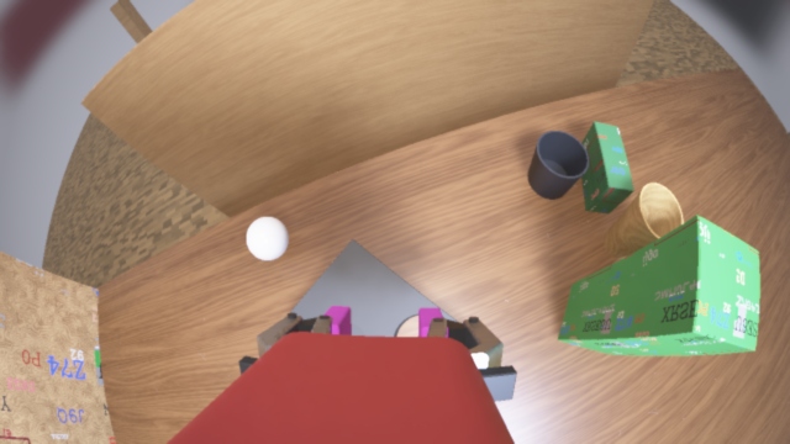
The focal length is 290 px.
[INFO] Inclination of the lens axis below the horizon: 66 deg
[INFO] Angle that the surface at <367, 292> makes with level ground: 0 deg
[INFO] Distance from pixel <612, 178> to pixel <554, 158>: 68 millimeters
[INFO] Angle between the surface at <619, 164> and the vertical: 90 deg
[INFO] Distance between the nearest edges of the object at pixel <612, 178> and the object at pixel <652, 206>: 8 millimeters
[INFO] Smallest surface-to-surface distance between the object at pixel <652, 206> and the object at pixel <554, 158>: 46 millimeters
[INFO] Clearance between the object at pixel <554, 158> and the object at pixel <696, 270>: 76 millimeters
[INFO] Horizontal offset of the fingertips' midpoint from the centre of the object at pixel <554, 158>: 189 millimeters
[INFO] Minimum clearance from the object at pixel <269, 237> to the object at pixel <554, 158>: 225 millimeters
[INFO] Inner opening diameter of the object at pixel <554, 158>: 46 millimeters
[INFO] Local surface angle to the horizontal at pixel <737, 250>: 0 deg
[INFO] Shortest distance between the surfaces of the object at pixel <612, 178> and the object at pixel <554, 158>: 13 millimeters
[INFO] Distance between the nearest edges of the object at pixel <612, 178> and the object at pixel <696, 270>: 72 millimeters
